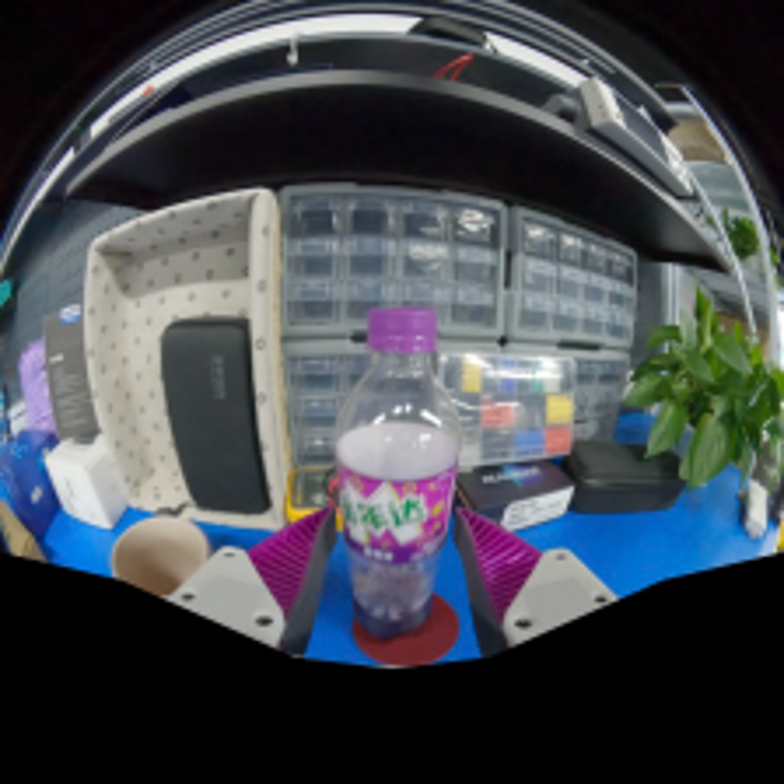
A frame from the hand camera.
### Going to the white cup after the white bottle near x=397, y=435, would the gripper head left or right?
left

### Compared with the right side of the image, does the left side show more or less of the white cup?
more

### Under the rule 'ignore the white bottle near x=397, y=435 unless it is the nearer of it and the white cup to the lens', is the white bottle near x=397, y=435 ignored?
no

### Is it correct to say that the white cup sits nearer to the camera than the white bottle near x=397, y=435?
no

